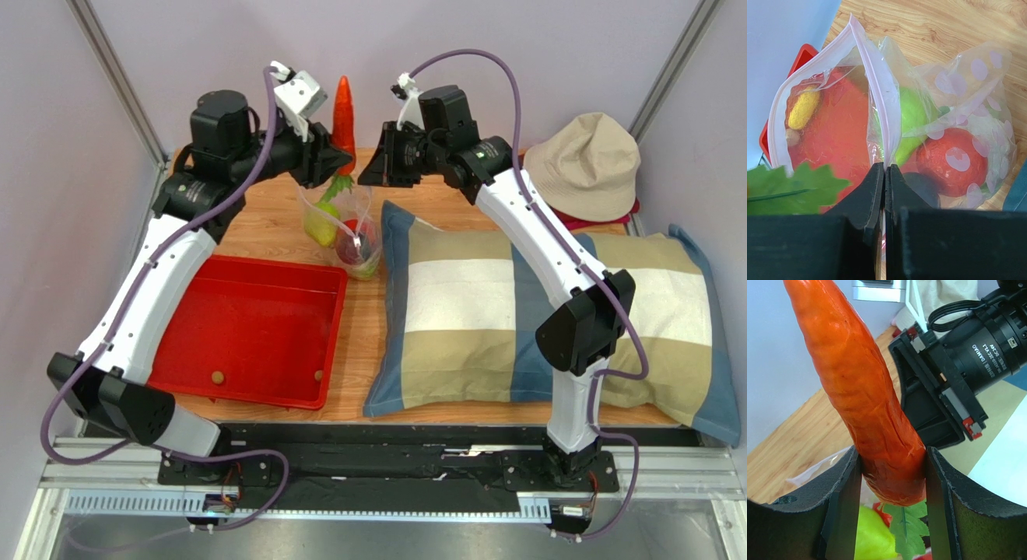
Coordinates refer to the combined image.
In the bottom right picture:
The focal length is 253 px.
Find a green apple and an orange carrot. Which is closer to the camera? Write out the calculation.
Green apple: pixel (874, 536), depth ≈ 33.3 cm
Orange carrot: pixel (869, 391), depth ≈ 10.7 cm
Compare the depths: 10.7 < 33.3
Closer: orange carrot
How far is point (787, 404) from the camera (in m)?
0.617
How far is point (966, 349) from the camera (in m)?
0.182
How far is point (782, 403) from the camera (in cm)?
60.2
